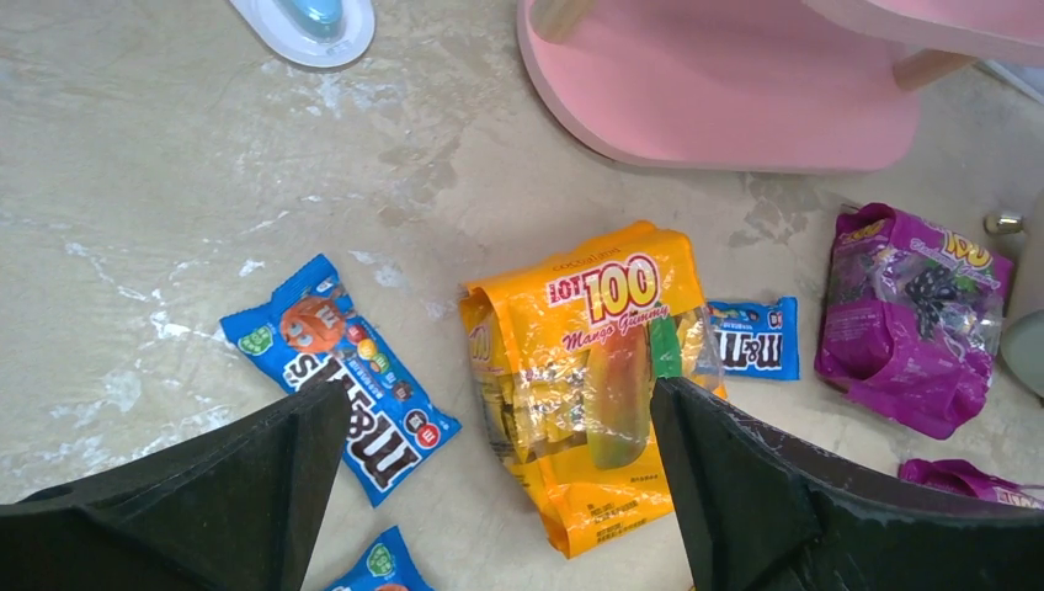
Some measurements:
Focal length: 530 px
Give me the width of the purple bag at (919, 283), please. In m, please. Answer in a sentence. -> The purple bag at (919, 283) has a width of 0.144 m.
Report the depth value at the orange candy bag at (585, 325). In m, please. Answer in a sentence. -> Seen from the camera, the orange candy bag at (585, 325) lies at a depth of 0.280 m.
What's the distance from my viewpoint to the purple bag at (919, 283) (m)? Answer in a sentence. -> The depth at the purple bag at (919, 283) is 0.418 m.
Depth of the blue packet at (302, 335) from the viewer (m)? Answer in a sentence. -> The estimated depth of the blue packet at (302, 335) from the camera is 0.270 m.
